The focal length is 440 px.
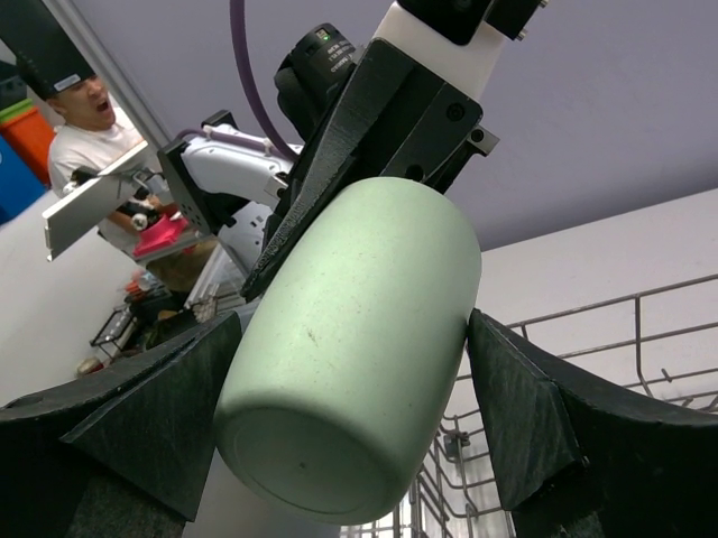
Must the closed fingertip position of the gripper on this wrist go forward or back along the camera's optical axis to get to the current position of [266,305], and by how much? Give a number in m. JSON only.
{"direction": "back", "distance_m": 0.026}

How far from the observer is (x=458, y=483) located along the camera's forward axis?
0.50 metres

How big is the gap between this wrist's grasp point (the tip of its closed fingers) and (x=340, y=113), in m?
0.09

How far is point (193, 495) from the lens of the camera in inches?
4.36

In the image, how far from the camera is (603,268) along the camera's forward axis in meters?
0.67

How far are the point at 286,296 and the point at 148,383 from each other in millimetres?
41

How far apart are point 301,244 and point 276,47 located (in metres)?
0.61

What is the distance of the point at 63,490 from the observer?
65 millimetres

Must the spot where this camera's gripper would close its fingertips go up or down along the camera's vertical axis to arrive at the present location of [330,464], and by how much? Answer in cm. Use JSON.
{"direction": "down", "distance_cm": 2.9}

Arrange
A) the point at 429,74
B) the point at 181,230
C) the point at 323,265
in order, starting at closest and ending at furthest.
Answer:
the point at 323,265 < the point at 429,74 < the point at 181,230

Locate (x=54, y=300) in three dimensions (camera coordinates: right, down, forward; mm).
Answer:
(-1601, 176, 2231)

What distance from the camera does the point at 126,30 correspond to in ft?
2.13

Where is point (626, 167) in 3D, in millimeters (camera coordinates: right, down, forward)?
(440, -168, 742)

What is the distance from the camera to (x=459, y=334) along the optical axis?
0.14 meters

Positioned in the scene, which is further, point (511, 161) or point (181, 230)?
point (181, 230)

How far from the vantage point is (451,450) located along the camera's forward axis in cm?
51.4

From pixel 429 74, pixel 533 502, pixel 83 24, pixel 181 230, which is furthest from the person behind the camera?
pixel 181 230

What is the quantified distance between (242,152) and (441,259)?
1.112ft

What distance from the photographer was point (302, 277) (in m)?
0.12

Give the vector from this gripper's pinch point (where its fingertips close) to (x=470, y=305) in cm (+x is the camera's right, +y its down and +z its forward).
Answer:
(4.0, -0.5, 0.1)

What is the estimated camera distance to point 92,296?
2416 millimetres

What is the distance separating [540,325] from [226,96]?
59.9 cm

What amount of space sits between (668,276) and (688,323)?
0.296 ft

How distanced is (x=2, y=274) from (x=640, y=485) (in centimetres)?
264.7

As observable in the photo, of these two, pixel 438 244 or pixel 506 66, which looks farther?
pixel 506 66

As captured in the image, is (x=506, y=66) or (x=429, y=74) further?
(x=506, y=66)

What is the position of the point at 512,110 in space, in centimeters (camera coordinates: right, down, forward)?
(23.1, -24.9, 69.9)
